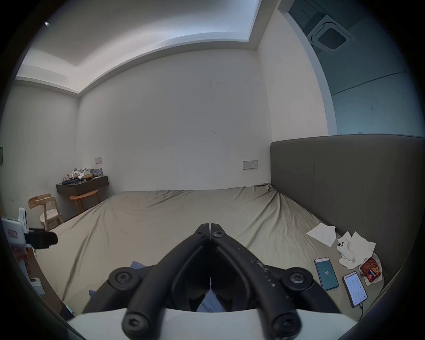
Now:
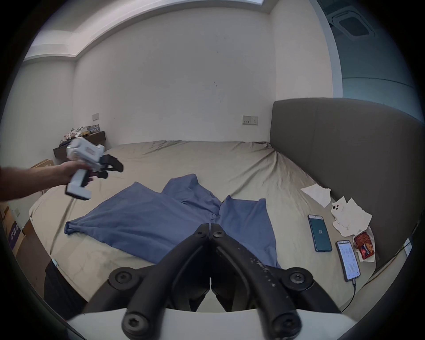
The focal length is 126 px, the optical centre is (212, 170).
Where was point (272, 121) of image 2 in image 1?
[271, 162]
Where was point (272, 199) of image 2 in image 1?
[280, 251]
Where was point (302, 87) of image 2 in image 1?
[297, 126]
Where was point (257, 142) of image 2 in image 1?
[259, 185]
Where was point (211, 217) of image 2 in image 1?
hidden
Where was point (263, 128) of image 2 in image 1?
[263, 171]
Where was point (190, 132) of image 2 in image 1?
[193, 181]
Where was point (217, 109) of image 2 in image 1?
[218, 157]
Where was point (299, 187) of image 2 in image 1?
[305, 231]
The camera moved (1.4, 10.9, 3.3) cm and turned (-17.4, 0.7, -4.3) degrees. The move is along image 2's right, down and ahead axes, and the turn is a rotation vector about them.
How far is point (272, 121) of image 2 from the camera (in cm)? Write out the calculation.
Match in image 1: (271, 162)
Lens distortion: too large to triangulate
Depth by eye ≈ 118.8 cm
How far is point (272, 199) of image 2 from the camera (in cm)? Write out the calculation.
Match in image 1: (280, 251)
Lens distortion: too large to triangulate
Depth by eye ≈ 48.1 cm
